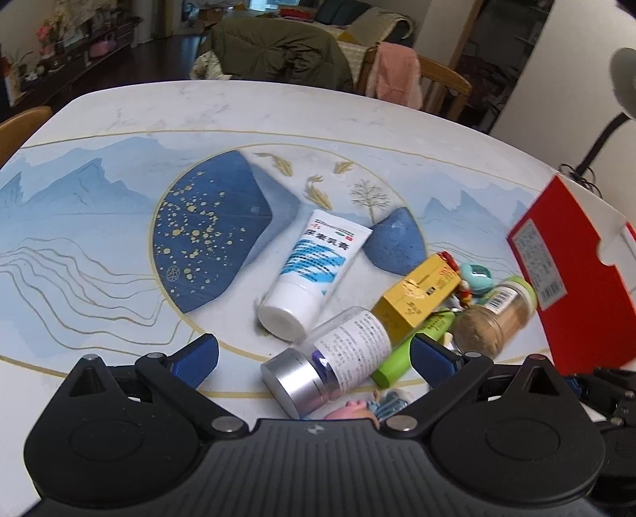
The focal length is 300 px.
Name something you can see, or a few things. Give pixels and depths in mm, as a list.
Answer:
- small bottle [330, 366]: 147 mm
- white cream tube [314, 271]: 195 mm

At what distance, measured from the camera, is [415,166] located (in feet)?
1.197

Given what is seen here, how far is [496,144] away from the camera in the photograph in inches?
20.73

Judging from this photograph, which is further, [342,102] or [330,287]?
[342,102]

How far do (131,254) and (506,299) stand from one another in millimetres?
299

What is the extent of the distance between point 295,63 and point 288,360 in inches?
44.26

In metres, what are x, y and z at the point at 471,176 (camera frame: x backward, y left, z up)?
(-0.393, -0.237, 0.135)

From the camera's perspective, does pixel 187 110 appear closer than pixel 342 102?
Yes

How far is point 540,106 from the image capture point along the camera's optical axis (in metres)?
0.753

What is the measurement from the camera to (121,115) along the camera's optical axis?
0.322 m

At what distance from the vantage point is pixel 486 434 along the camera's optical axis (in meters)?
0.050

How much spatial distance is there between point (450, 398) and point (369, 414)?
9.3cm

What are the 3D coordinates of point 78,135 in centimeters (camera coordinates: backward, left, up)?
(-28.5, 32.8, 18.1)

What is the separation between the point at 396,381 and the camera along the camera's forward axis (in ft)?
0.621

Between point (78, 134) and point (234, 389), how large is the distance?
1.312ft

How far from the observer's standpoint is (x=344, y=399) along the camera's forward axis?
17.6 cm

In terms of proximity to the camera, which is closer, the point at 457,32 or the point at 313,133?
the point at 313,133

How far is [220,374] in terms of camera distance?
0.171 metres
